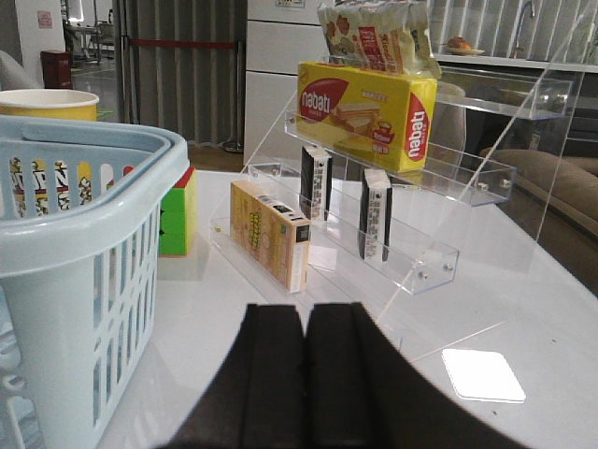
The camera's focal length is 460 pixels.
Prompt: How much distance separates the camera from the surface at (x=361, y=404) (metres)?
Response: 0.082m

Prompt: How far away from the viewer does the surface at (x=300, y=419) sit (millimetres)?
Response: 77mm

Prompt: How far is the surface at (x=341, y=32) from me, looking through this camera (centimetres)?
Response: 54.7cm

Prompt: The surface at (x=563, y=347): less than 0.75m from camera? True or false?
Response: True

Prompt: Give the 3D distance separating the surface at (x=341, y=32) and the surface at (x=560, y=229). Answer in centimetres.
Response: 96.6cm

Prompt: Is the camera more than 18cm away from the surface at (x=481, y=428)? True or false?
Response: False

